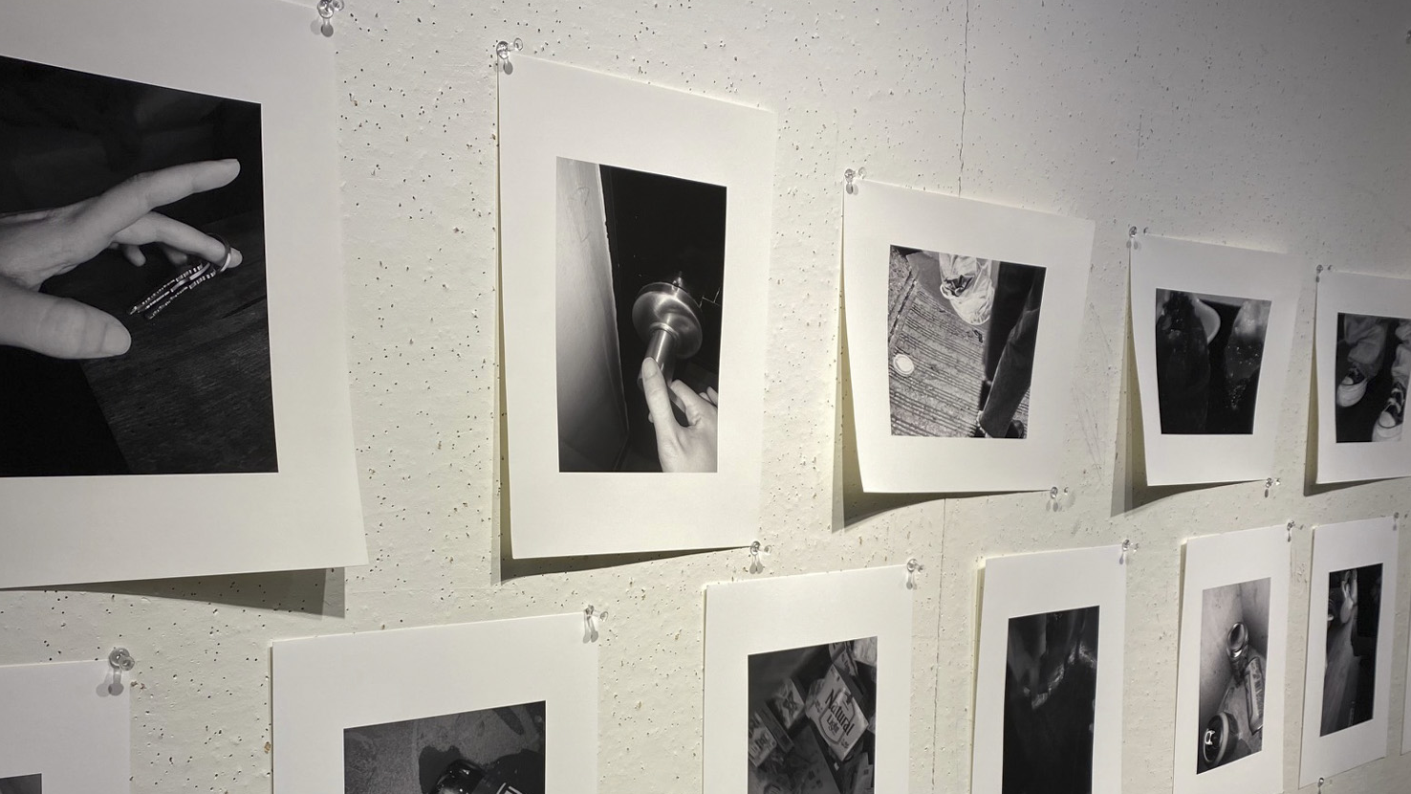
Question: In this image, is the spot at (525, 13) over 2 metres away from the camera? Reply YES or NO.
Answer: NO

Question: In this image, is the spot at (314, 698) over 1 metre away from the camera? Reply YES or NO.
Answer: NO

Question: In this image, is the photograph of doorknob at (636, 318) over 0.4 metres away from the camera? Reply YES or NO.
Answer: YES

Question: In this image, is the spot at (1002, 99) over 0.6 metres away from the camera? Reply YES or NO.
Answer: YES

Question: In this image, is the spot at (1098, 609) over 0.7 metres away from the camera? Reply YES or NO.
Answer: YES

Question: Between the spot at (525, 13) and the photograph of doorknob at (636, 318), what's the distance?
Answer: That's roughly 16.2 centimetres.

